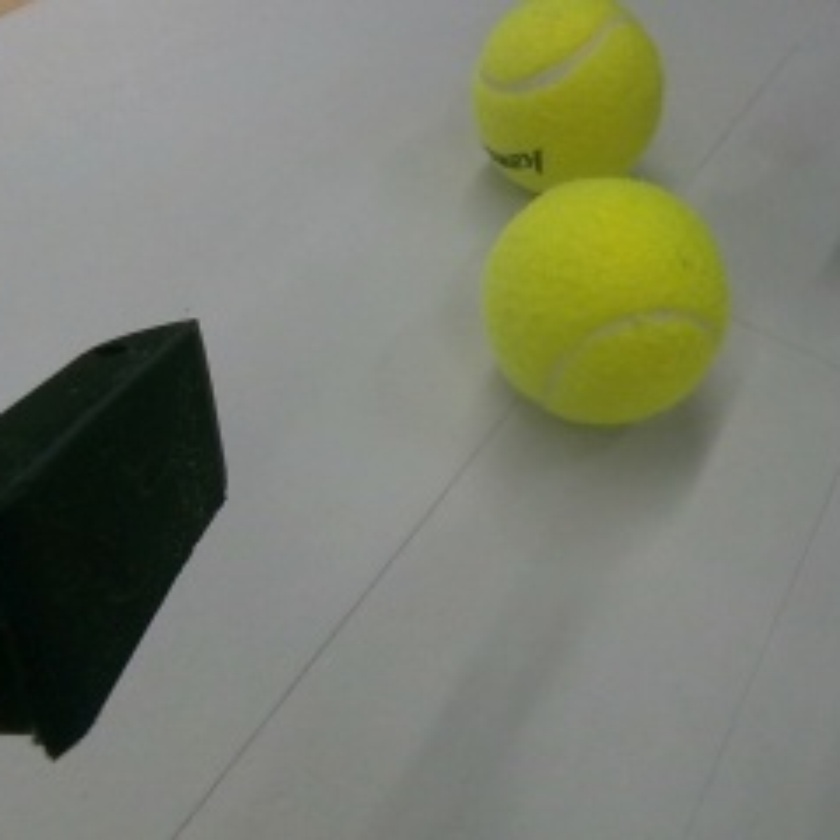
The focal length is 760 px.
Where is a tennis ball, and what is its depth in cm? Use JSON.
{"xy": [607, 278], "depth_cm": 17.7}
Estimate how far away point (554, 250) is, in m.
0.182
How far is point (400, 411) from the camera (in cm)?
21.9
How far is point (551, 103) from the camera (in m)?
0.238
